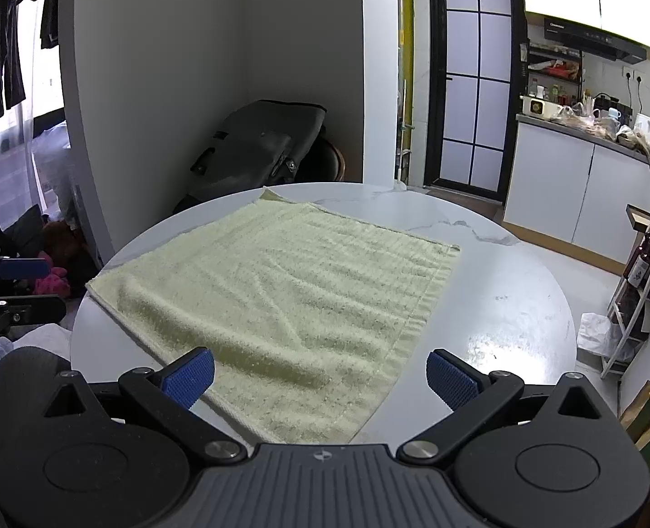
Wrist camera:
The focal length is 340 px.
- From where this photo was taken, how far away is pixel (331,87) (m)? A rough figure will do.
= 0.91
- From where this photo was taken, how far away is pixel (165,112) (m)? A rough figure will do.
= 0.87
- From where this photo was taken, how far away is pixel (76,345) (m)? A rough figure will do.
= 0.25
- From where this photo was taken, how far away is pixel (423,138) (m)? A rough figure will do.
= 2.46
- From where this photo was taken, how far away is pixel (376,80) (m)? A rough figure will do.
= 0.91
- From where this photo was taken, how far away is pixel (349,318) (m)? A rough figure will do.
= 0.29
